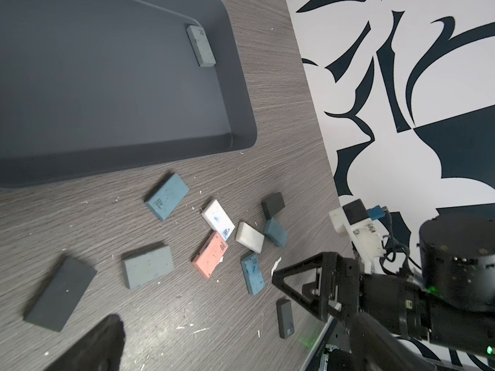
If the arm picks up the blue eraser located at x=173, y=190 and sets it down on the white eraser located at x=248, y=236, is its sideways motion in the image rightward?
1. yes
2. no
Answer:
1
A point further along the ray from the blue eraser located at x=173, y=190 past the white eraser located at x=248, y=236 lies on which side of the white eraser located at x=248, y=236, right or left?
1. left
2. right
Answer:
2
